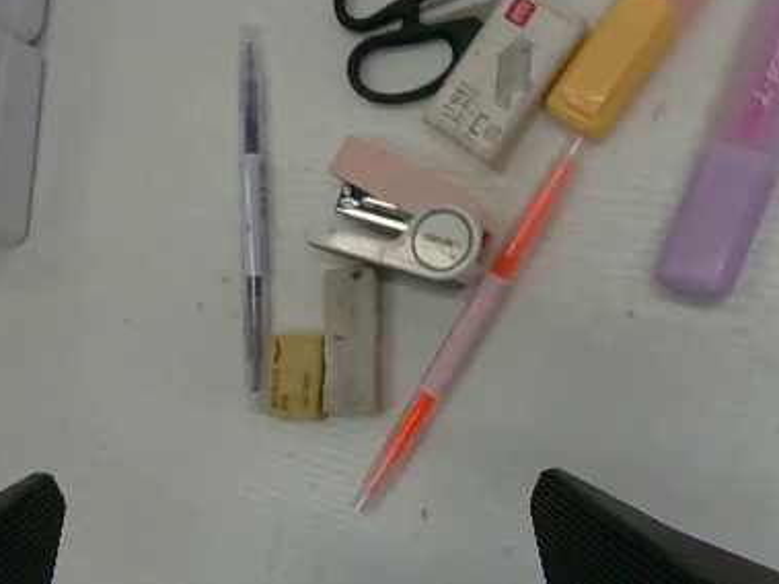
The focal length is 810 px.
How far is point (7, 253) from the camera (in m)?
0.376
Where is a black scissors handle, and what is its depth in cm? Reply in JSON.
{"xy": [459, 33], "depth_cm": 28.6}
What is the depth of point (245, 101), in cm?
32.1
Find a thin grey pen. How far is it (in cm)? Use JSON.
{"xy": [253, 112], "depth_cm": 32.0}
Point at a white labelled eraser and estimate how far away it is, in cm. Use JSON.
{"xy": [496, 91], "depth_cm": 27.0}
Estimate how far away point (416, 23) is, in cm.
29.3
